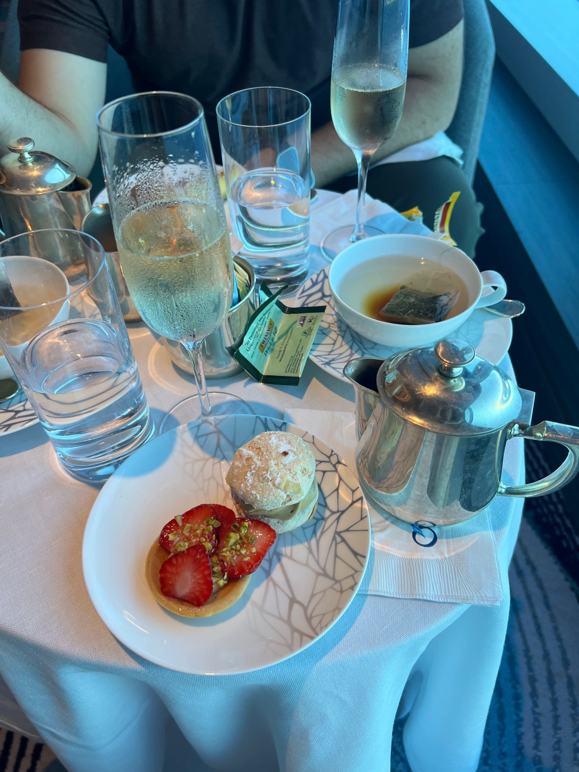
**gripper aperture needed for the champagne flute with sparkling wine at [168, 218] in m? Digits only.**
0.064

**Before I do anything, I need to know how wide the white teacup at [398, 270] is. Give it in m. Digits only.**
0.090

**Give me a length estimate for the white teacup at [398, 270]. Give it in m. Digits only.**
0.140

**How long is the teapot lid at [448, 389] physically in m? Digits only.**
0.080

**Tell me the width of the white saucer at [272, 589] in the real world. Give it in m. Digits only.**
0.165

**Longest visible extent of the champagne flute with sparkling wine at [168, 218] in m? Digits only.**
0.193

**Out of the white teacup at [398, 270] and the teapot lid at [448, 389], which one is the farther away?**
white teacup

